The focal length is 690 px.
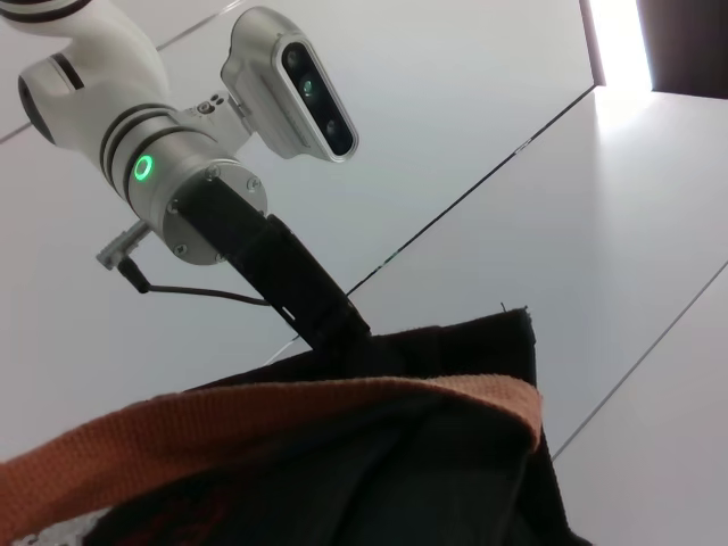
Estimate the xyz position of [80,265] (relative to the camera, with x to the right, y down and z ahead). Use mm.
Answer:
(-308, -10, 733)

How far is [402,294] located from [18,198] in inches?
18.10

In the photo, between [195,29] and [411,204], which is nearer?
[195,29]

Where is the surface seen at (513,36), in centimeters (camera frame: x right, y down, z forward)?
(20.4, -34.3, 100.0)

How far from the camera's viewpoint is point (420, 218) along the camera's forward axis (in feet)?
3.233

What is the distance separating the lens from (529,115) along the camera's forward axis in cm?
105.8

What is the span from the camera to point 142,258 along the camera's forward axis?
769 millimetres

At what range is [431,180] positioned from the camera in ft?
3.207

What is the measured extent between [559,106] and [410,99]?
0.980 feet

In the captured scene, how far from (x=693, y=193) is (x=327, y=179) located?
468 mm

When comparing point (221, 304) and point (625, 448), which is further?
point (221, 304)

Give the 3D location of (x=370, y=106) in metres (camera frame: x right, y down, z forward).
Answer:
(-0.002, -0.216, 0.886)

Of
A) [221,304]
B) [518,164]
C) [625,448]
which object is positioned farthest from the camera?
[518,164]

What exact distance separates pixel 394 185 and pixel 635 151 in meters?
0.352

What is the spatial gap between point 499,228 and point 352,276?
0.706ft

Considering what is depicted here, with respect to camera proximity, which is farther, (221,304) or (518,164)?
(518,164)

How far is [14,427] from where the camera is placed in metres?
0.740

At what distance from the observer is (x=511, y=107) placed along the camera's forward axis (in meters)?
1.031

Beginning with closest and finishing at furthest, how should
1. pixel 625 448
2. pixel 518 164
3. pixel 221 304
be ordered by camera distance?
pixel 625 448 < pixel 221 304 < pixel 518 164

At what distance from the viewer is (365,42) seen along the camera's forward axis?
858 mm

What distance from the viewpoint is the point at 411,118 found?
3.053ft

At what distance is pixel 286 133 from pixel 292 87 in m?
0.030

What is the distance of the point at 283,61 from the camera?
0.279 m
